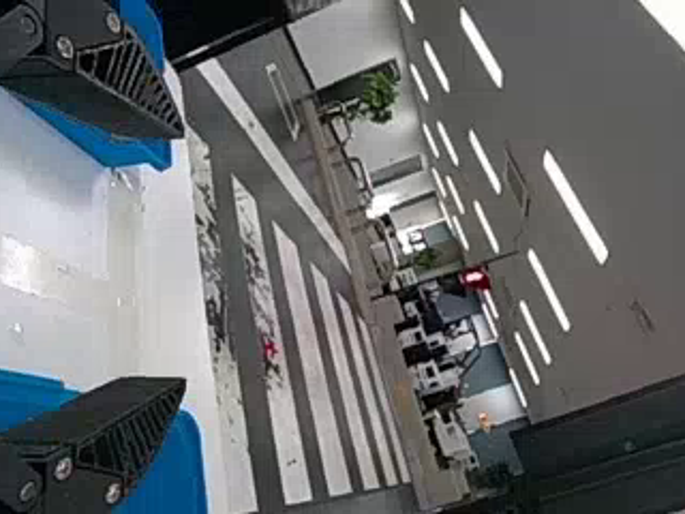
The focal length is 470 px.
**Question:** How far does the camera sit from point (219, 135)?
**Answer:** Close to 351cm.

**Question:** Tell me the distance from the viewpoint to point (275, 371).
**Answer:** About 293cm.

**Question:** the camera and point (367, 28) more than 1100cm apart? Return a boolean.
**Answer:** False

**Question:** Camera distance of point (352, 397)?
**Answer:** It's about 460cm away.

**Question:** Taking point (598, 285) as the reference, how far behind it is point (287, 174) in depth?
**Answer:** It's 75cm farther away.

